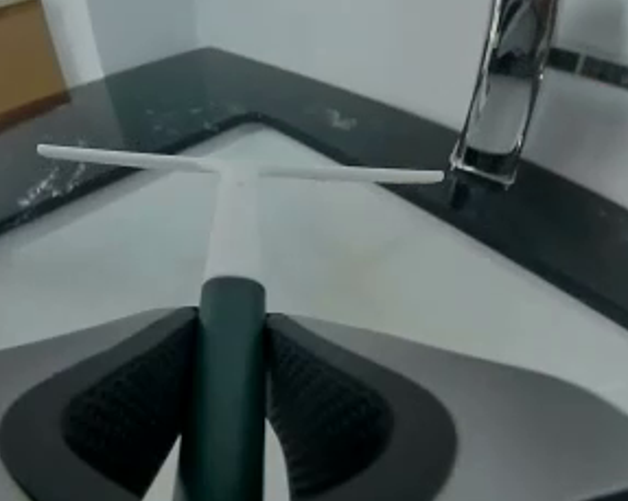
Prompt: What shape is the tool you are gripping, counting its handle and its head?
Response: Like a letter T

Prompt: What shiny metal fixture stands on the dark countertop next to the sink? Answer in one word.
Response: Faucet

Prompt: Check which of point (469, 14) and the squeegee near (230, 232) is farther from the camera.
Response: point (469, 14)

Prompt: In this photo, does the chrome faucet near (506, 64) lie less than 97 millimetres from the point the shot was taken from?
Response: no

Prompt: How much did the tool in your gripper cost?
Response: I can't tell its price from this photo.

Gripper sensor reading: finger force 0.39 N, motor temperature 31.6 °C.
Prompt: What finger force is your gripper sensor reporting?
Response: My gripper sensor reports a finger force of 0.39 N.

